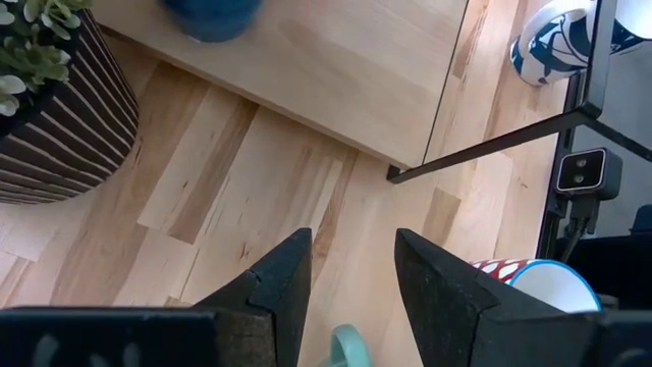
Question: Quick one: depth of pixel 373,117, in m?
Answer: about 0.265 m

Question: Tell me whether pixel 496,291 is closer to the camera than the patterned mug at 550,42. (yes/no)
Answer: yes

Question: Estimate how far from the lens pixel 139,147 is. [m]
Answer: about 0.255 m

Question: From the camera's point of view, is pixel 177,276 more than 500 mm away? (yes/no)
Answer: no

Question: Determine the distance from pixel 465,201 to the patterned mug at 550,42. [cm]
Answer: about 18.2 cm

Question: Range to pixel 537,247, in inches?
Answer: about 13.6 in

